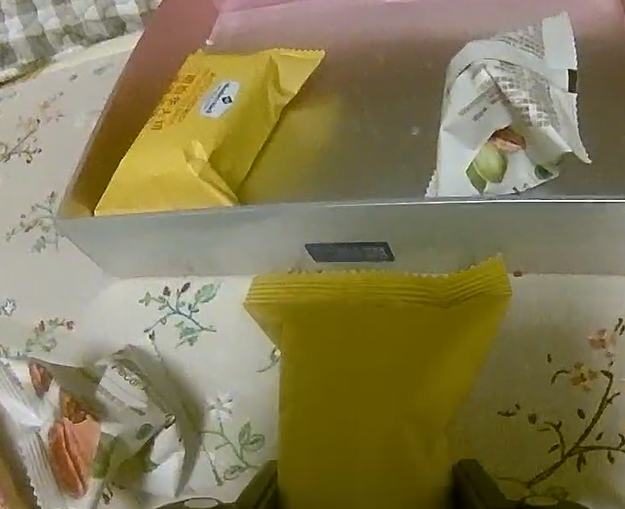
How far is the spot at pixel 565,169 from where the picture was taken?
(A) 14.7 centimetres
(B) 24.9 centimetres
(B)
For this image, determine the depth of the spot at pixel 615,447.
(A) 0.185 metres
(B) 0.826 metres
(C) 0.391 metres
(A)
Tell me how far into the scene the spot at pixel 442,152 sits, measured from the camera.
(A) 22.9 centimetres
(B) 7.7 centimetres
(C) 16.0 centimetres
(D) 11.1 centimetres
(A)
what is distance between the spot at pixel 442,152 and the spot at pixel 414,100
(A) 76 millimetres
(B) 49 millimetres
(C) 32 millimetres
(A)
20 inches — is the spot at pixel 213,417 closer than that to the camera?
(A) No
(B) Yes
(B)
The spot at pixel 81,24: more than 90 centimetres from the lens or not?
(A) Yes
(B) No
(B)
